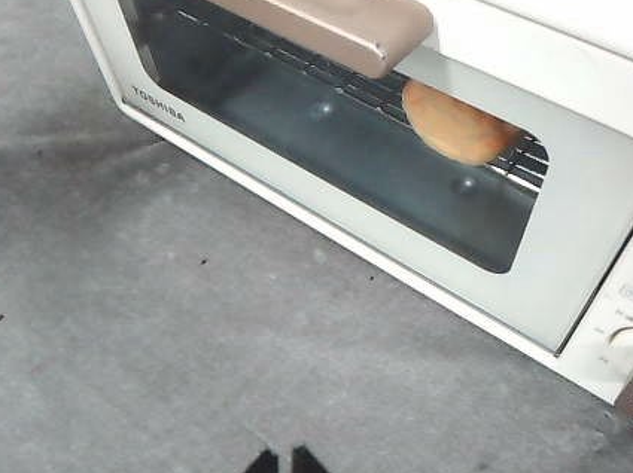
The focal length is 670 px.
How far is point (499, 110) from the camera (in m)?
0.220
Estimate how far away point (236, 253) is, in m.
0.398
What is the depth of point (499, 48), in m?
0.199
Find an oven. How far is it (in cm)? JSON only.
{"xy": [575, 238], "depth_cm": 24.1}
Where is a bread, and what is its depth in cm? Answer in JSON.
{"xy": [463, 133], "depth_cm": 27.7}
